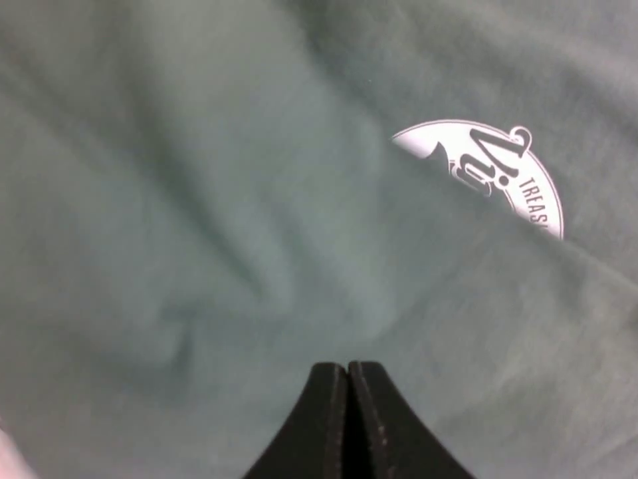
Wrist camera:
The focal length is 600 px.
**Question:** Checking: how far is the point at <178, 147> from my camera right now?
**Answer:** 249 millimetres

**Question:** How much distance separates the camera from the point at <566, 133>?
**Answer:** 235 millimetres

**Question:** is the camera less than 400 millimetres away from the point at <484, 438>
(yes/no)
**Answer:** Yes

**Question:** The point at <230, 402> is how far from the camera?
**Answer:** 226 millimetres

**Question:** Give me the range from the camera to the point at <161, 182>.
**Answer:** 246 millimetres

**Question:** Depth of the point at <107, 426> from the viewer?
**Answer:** 229 millimetres

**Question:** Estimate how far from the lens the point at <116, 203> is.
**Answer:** 246 millimetres

